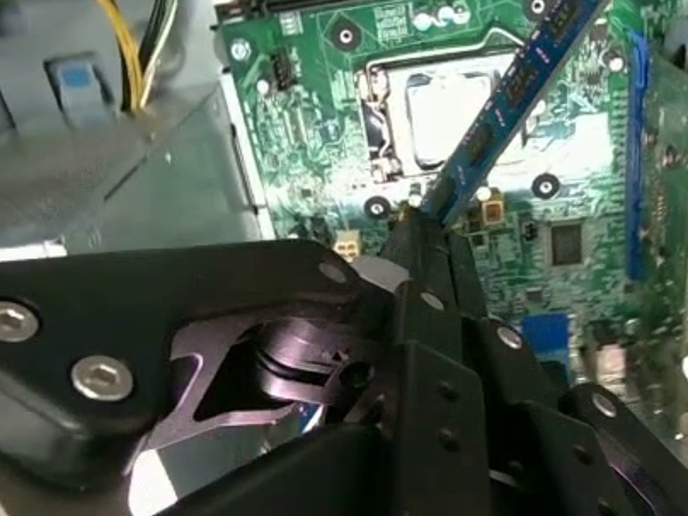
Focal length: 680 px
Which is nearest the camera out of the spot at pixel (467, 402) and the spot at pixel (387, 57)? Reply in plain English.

The spot at pixel (467, 402) is in front.

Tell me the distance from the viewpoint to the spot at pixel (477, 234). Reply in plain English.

31.0cm.

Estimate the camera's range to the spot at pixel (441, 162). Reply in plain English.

28.9cm from the camera.

